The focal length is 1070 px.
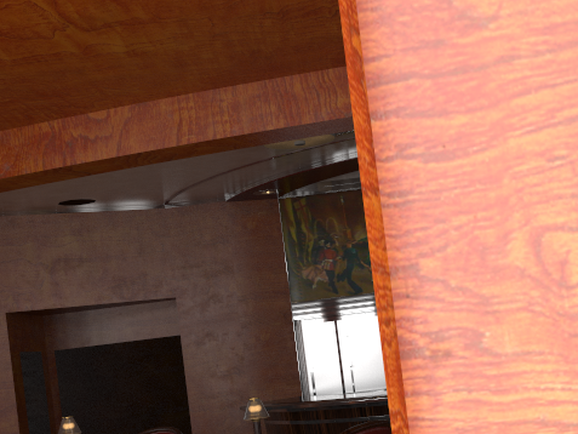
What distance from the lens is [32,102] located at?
436 centimetres

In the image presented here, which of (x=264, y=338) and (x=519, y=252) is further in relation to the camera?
(x=264, y=338)

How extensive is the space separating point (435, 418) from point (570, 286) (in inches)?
11.4

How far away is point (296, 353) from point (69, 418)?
7.44 metres

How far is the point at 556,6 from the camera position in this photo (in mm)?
1652

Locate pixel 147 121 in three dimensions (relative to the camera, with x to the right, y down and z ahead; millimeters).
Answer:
(-568, -380, 4523)

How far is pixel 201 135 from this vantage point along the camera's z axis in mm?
4436

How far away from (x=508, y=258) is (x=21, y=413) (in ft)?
38.4

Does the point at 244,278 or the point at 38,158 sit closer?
the point at 38,158

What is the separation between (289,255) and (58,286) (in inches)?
110

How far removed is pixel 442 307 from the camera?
164 cm

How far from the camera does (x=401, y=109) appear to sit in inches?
66.5

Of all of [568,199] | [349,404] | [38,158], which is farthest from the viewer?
[349,404]

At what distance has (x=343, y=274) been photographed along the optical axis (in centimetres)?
1357

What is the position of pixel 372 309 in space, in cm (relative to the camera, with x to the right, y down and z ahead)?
(105, 116, 1347)

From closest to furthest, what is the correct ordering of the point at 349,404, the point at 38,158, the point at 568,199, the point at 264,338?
the point at 568,199 < the point at 38,158 < the point at 349,404 < the point at 264,338

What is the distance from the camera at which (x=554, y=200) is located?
1.62 meters

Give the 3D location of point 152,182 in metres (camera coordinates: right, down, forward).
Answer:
(-1.46, -0.36, 11.94)

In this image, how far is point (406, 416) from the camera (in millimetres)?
1631

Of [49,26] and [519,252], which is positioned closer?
[519,252]

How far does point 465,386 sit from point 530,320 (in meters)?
0.14

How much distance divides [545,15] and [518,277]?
0.40 meters

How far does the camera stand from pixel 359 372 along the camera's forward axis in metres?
13.6
